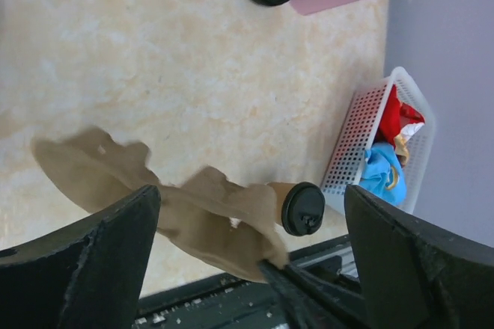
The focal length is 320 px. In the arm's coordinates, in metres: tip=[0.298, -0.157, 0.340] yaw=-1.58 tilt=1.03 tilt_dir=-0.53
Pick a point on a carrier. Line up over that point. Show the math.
Carrier: pixel (212, 209)
Where the gripper would land: (143, 169)
Offset right in the picture ≈ 0.017 m
Offset up in the picture ≈ -0.021 m
Picture right, in the arm's axes = (cos(yaw), sin(yaw)) = (cos(-1.58), sin(-1.58)) = (-0.009, -1.000)
Picture up, in the arm's axes = (-sin(yaw), cos(yaw)) = (1.000, -0.009)
Move = offset right × picture right + offset up × picture up = 0.017 × (-0.009, -1.000) + (-0.021) × (1.000, -0.009) = (-0.021, -0.017) m
Goal = tip + move = (0.298, -0.157) + (-0.021, -0.017) = (0.277, -0.174) m
Length of the move = √((-0.021)² + (-0.017)²) = 0.027 m
Lined up before the move (within 0.02 m)? 0.027 ≥ 0.02, so no
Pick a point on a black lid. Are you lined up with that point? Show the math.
Black lid: pixel (302, 208)
Where the gripper would land: (143, 169)
Offset right in the picture ≈ 0.294 m
Offset up in the picture ≈ -0.087 m
Picture right, in the arm's axes = (cos(yaw), sin(yaw)) = (cos(-1.58), sin(-1.58)) = (-0.009, -1.000)
Picture up, in the arm's axes = (-sin(yaw), cos(yaw)) = (1.000, -0.009)
Move = offset right × picture right + offset up × picture up = 0.294 × (-0.009, -1.000) + (-0.087) × (1.000, -0.009) = (-0.090, -0.293) m
Goal = tip + move = (0.298, -0.157) + (-0.090, -0.293) = (0.208, -0.450) m
Length of the move = √((-0.090)² + (-0.293)²) = 0.307 m
Lined up (within 0.02 m)? 0.307 ≥ 0.02, so no
